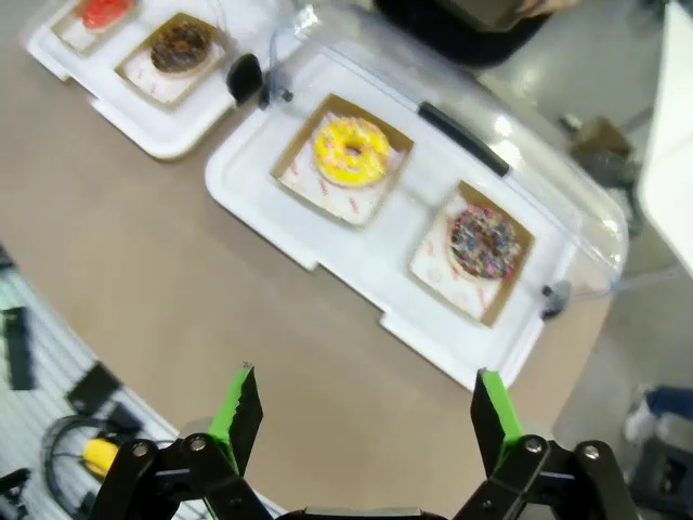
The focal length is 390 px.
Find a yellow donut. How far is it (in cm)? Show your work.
Pixel: (350, 146)
Opposite edges: (314, 152), (389, 152)
Size in the image = 389 - 314 = 75 px
Actual size ~ 9.3 cm
Distance = focal length * actual size / size in the image = 390 * 9.3 / 75 = 48.4 cm
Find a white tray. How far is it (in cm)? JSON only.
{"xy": [369, 257], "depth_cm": 47.6}
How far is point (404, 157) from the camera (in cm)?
48.9
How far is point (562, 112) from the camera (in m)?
1.728
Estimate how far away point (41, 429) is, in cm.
50.3
